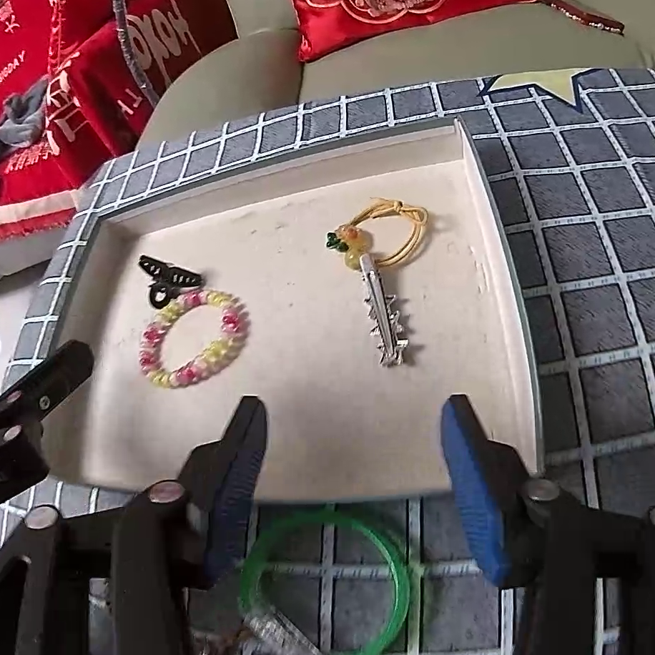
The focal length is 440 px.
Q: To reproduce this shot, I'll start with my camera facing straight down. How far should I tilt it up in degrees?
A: around 35°
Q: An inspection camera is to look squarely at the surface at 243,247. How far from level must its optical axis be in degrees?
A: around 89°
